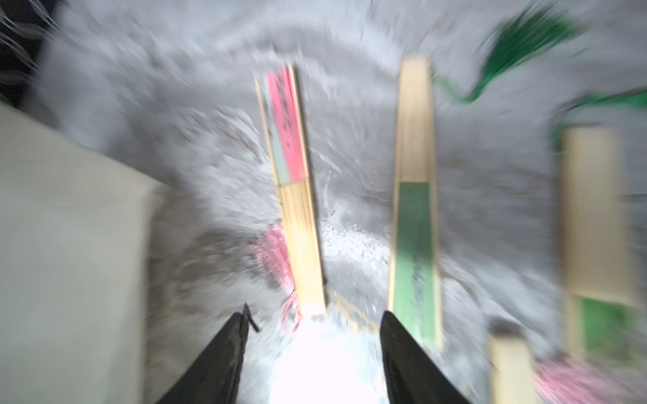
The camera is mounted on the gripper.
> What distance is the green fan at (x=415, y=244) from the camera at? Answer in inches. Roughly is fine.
7 in
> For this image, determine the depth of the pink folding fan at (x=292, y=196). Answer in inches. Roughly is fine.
8 in
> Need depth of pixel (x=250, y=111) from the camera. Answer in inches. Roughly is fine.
9 in
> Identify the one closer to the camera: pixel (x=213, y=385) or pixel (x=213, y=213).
Pixel (x=213, y=385)
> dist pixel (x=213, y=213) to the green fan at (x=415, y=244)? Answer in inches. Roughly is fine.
7 in
